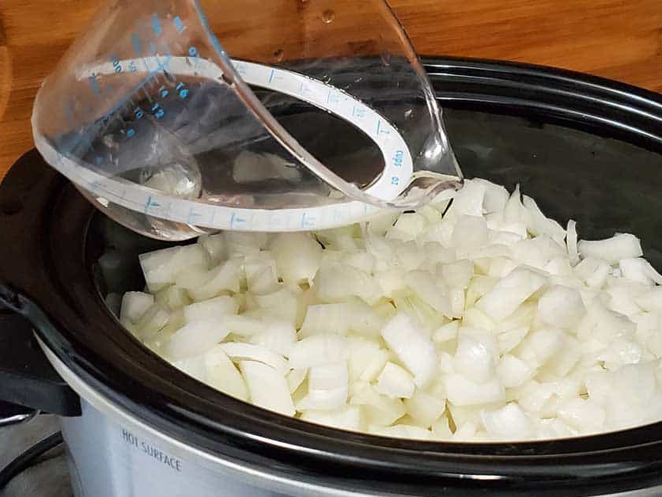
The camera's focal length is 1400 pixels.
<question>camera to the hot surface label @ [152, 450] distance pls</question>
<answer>Roughly 46.9 cm.</answer>
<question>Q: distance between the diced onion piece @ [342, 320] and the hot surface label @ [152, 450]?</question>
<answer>Roughly 10.6 cm.</answer>
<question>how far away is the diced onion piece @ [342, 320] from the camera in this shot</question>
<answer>Roughly 54.6 cm.</answer>
